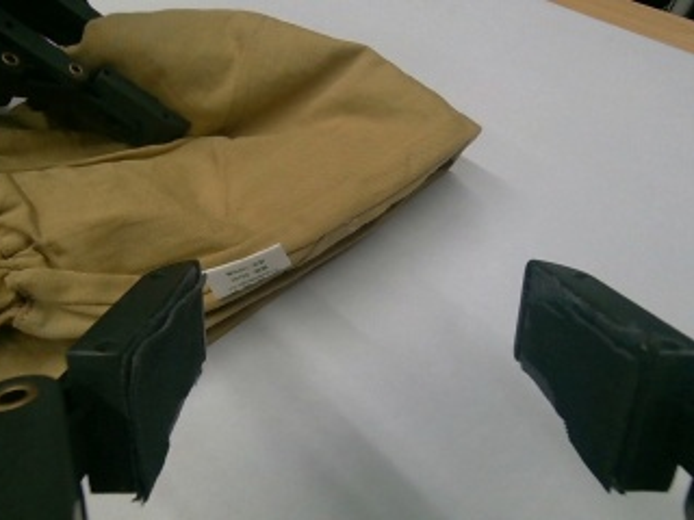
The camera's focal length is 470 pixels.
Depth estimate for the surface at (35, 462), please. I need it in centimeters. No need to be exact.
Maybe 5 cm.

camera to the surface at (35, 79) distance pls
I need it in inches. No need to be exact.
Roughly 7 in from the viewpoint.

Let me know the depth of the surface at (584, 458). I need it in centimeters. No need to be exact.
8 cm or so.

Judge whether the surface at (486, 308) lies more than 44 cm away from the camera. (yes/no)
No.

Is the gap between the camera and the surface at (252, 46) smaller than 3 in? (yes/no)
No.

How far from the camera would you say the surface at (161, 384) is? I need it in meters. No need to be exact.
The surface at (161, 384) sits about 0.07 m away.

